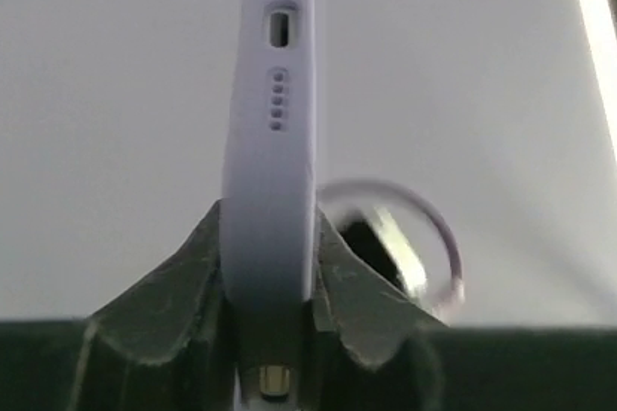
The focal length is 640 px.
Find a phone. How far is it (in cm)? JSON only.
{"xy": [270, 149], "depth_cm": 9.1}
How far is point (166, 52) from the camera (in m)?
0.74
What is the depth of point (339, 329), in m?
0.07
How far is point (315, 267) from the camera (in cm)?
9.8
